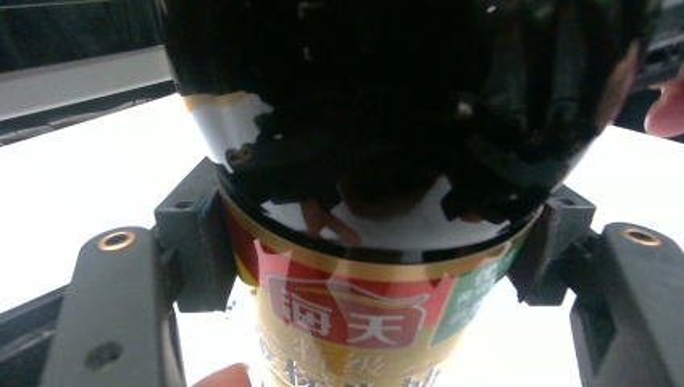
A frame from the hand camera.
Distance of the point at x=507, y=228 from camera < 1 inch?
No.

Distance of the point at x=499, y=220 from camera < 1 inch?
No.

Distance of the point at x=283, y=237 from camera < 6 inches?
Yes.

Distance of the point at x=404, y=302 from camera < 1.2 inches?
No.

Distance of the point at x=241, y=165 from camera < 5.2 inches?
Yes.

